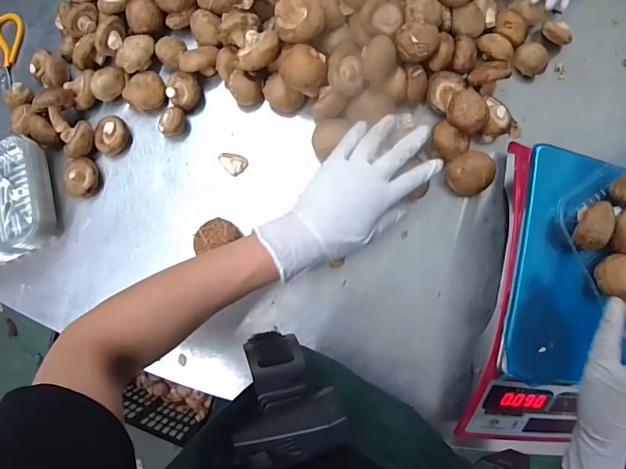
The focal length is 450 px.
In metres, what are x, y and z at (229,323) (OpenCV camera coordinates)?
(-0.091, 0.097, 0.470)

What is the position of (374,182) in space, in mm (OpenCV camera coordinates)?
(57, -48, 410)

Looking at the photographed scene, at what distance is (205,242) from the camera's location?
17.48 inches

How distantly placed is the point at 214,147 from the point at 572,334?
42.2cm

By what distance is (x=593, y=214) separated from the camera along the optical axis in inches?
12.67

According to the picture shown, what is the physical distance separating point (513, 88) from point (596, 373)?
0.370 m

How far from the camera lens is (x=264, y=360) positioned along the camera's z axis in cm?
26.8

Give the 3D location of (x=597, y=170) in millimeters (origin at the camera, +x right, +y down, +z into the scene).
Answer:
(270, -57, 359)

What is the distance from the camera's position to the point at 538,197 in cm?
36.8

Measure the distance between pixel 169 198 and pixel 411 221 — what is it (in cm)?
27.3

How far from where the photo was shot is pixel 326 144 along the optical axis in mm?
471

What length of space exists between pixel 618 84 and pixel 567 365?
1.319 ft

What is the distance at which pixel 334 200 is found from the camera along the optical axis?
402 millimetres

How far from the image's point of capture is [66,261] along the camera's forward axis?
48.1 centimetres

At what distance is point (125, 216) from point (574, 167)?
0.481 m

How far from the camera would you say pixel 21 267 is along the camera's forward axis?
48.0cm

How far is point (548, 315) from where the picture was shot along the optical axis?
35.9 centimetres

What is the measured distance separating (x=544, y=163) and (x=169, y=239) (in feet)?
1.309
